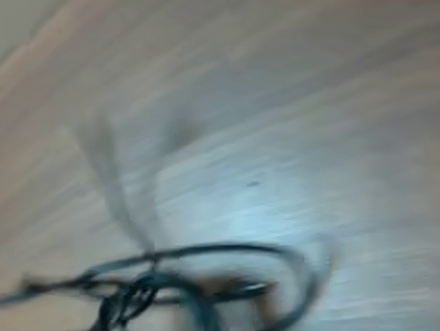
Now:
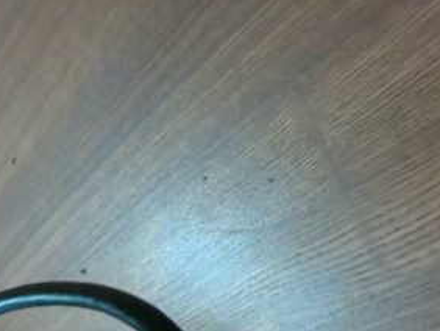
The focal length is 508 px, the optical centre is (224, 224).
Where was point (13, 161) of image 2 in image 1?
[214, 60]
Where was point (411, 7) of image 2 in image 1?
out of view
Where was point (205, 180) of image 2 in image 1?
[437, 137]
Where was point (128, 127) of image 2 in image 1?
[368, 62]
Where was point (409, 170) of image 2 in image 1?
out of view
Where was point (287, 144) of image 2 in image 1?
out of view
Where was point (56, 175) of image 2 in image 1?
[260, 86]
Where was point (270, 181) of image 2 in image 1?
out of view
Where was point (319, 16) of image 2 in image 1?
out of view
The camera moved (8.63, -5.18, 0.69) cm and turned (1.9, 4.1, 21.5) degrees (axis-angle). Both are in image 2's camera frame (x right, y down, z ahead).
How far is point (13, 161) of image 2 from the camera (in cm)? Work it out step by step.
In image 1: (214, 60)
Lens distortion: small
Without the rotation = (214, 60) rotated by (-1.9, -4.1, -21.5) degrees = (122, 99)
Shift in x = 122 - 13 = 109 px
Pixels from centre = 122 - 224 = -102 px
Depth = (focal length * move right - pixels from centre * move ahead) / shift = (508 * 8.63 - (-102) * 0.69) / 109 = (4384.04 - (-70.38)) / 109 = 4454.42 / 109 = 40.9 cm
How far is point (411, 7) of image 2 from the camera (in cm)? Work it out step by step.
In image 1: out of view, so can't triangulate
Estimated depth: about 20.6 cm
